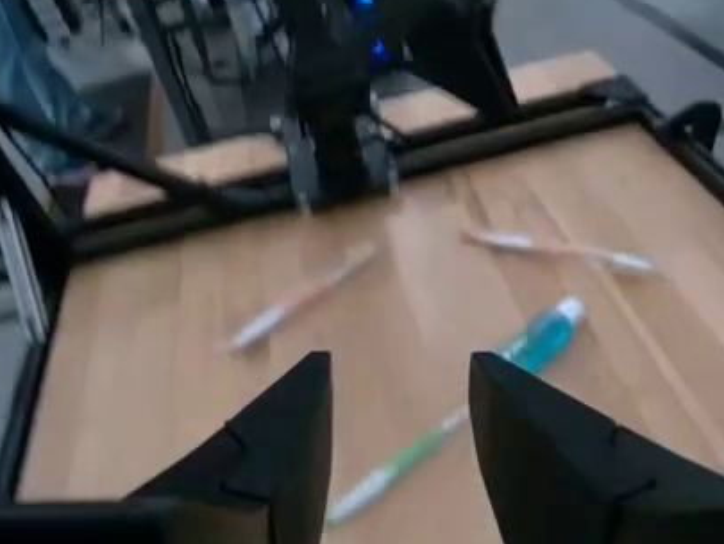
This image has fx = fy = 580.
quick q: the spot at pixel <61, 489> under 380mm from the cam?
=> no
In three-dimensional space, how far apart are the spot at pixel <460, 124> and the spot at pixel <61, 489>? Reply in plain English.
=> It comes to 584mm.
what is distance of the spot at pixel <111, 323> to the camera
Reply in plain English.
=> 618mm.
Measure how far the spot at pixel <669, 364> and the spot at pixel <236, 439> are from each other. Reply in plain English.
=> Approximately 491mm.
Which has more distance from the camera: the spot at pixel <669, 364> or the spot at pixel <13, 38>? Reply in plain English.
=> The spot at pixel <13, 38> is farther.
